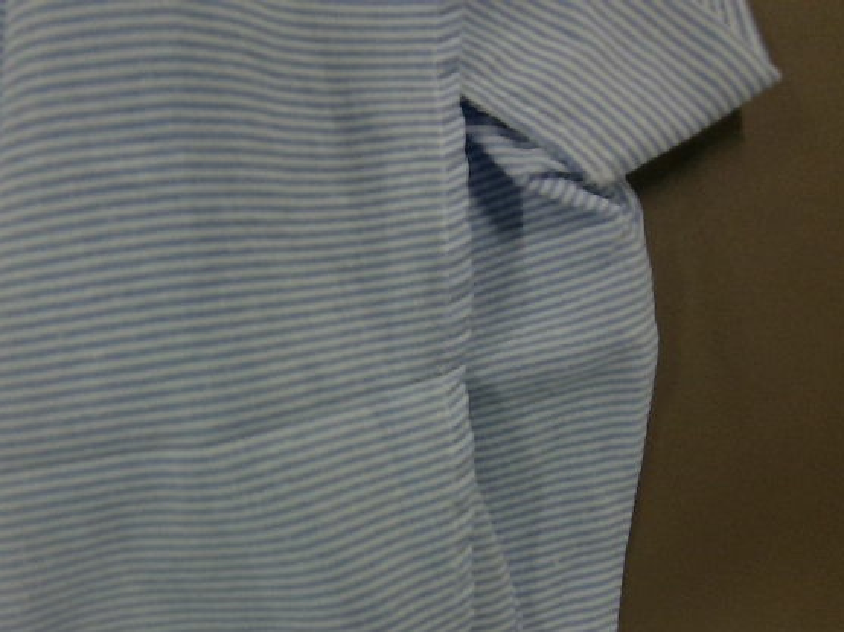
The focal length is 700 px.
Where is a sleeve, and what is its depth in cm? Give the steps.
Location: (605, 82)
Edges: (463, 92), (759, 92)
Size in pixels = 759 - 463 = 296 px
Physical size ~ 6.6 cm
Depth = focal length * physical size / size in pixels = 700 * 6.6 / 296 = 15.6 cm
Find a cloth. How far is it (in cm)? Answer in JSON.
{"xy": [217, 303], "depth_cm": 12.9}
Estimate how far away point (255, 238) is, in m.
0.13
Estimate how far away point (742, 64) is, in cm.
15.4
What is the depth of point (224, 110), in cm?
12.8
